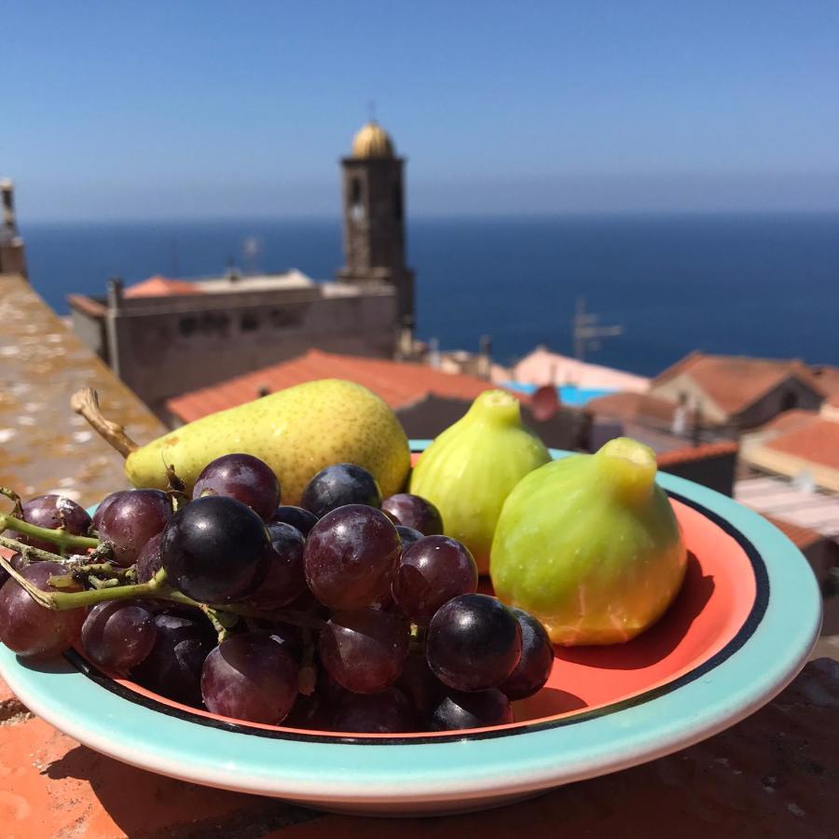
Operator: how long is the yellow pear at <287, 437> actually, not in the image
Robot: Looks like 7.8 cm.
Operator: What's the minimum gripper opening that fits around the dark grape at <215, 549>?
Robot: 2.5 cm, roughly.
Operator: distance from camera to the yellow pear at <287, 437>?
Robot: It's roughly 33.8 cm from the lens.
Operator: Depth check: which is nearer the camera, the dark grape at <215, 549> or the pear stem at <101, 421>?
Robot: the dark grape
